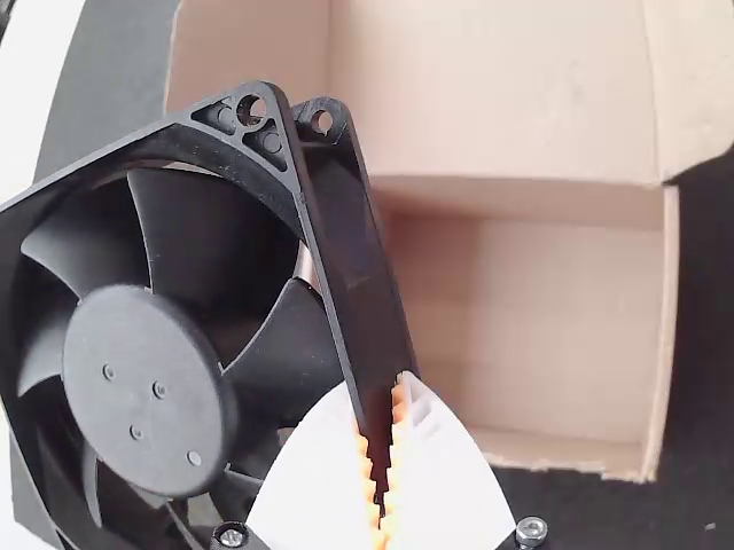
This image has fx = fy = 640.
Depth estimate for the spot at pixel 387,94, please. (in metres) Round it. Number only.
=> 0.29
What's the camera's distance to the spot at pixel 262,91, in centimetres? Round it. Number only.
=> 12
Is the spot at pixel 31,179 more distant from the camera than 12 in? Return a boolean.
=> true
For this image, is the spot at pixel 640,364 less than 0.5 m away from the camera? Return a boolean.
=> true
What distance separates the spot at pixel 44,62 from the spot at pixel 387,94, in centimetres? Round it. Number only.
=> 57
